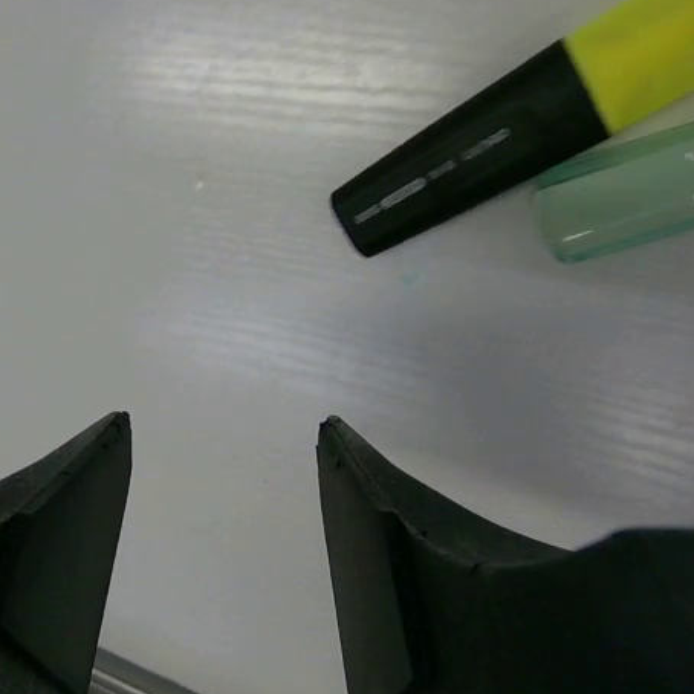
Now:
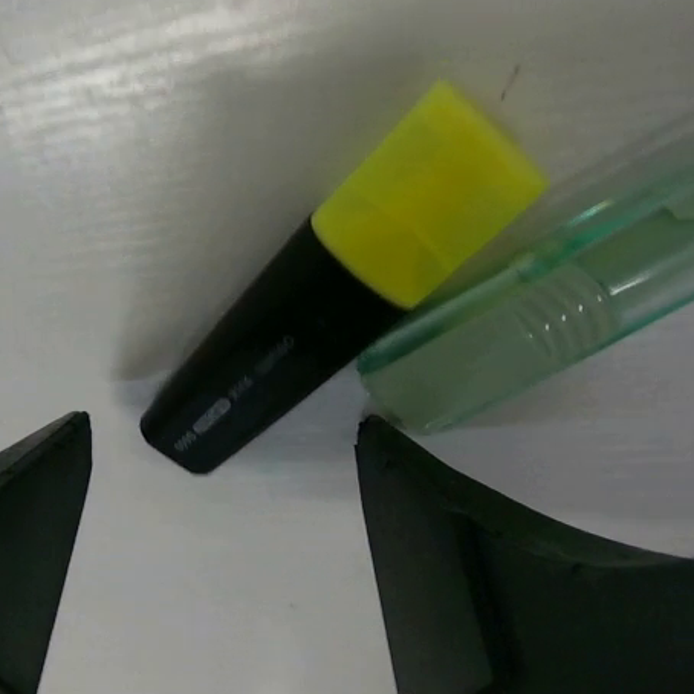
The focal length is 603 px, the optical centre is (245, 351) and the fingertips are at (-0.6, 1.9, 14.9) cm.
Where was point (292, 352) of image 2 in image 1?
[503, 143]
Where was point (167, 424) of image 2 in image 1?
[353, 196]
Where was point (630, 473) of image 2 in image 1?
out of view
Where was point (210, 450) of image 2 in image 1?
[381, 229]
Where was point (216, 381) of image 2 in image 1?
[423, 160]
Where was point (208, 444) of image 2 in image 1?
[385, 221]
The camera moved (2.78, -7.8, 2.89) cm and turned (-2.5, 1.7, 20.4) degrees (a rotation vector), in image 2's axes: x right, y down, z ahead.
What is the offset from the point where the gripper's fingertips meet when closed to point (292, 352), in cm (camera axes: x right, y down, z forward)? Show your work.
In image 1: (503, 143)
Lens distortion: small
Without the rotation = (503, 143) rotated by (2.5, -1.7, -20.4) degrees = (394, 41)
Parallax in y = 41 − 352 = -311 px
Pixels from centre = 41 − 351 = -310 px
Depth = (focal length × move down − pixels from centre × move ahead) / parallax = (603 × (-7.8) − (-310) × 2.89) / (-311) = (-4703.4 − (-895.9)) / (-311) = -3807.5 / (-311) = 12.2 cm
Right of the camera = (x − centre x) × depth / focal length = (292 − 245) × 12.2 / 603 = 1.0 cm
Down from the camera = (y − centre y) × depth / focal length = (352 − 351) × 12.2 / 603 = 0.0 cm
From the fingertips = (right, down, depth) − fingertips = (1.0, 0.0, 12.2) − (-0.6, 1.9, 14.9) = (1.6, -1.9, -2.7) cm
Is that point where the fingertips would close? no
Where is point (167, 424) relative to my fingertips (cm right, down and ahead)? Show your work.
In image 1: (353, 196)
Lens distortion: small
Without the rotation = (353, 196) rotated by (2.5, -1.7, -20.4) degrees = (270, 144)
Parallax in y = 144 − 424 = -280 px
Pixels from centre = 144 − 351 = -207 px
Depth = (focal length × move down − pixels from centre × move ahead) / parallax = (603 × (-7.8) − (-207) × 2.89) / (-280) = (-4703.4 − (-598.23)) / (-280) = -4105.17 / (-280) = 14.7 cm
Right of the camera = (x − centre x) × depth / focal length = (167 − 245) × 14.7 / 603 = -1.9 cm
Down from the camera = (y − centre y) × depth / focal length = (424 − 351) × 14.7 / 603 = 1.8 cm
From the fingertips = (right, down, depth) − fingertips = (-1.9, 1.8, 14.7) − (-0.6, 1.9, 14.9) = (-1.3, -0.1, -0.2) cm
Is that point where the fingertips would close? yes
